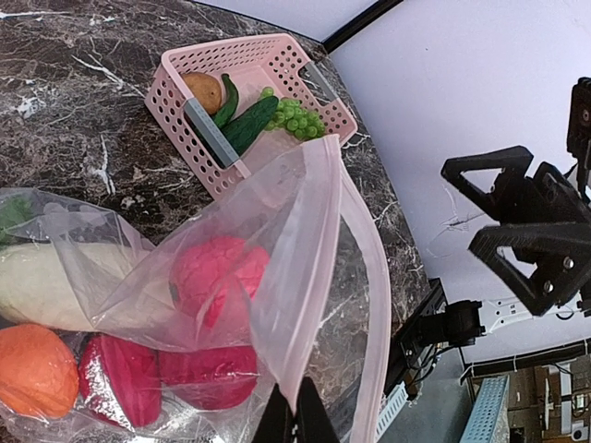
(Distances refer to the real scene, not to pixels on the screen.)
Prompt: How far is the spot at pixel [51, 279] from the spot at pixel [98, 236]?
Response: 6.5 centimeters

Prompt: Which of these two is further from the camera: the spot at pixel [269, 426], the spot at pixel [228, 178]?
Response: the spot at pixel [228, 178]

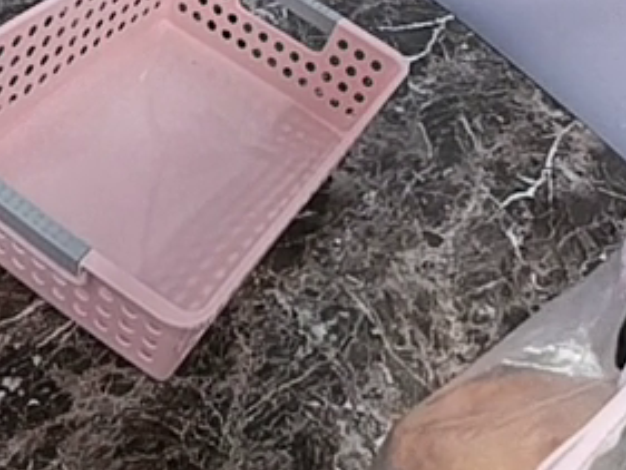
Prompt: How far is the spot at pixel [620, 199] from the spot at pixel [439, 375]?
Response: 32.0 centimeters

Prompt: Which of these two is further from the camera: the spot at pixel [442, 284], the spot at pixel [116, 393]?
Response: the spot at pixel [442, 284]

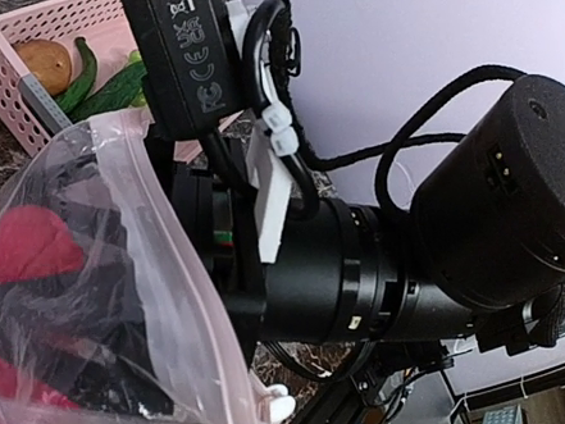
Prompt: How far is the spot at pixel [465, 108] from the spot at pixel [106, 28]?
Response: 57.7 centimeters

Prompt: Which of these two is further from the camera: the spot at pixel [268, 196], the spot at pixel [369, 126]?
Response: the spot at pixel [369, 126]

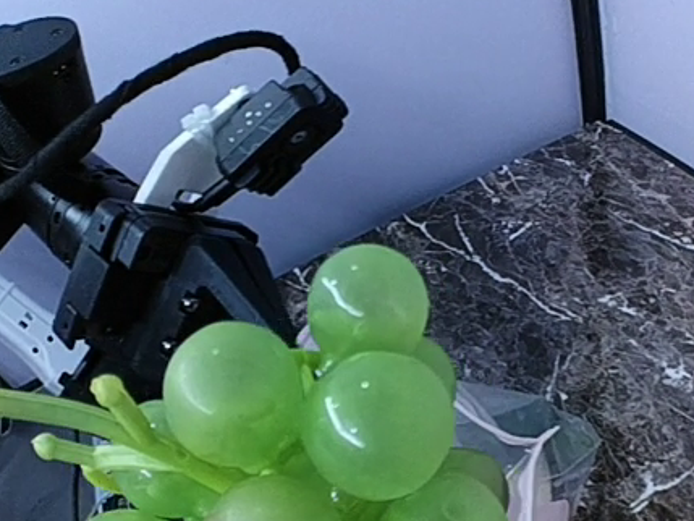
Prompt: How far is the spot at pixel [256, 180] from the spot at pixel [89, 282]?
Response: 8.2 centimeters

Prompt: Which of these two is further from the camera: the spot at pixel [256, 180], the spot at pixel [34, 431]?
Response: the spot at pixel [34, 431]

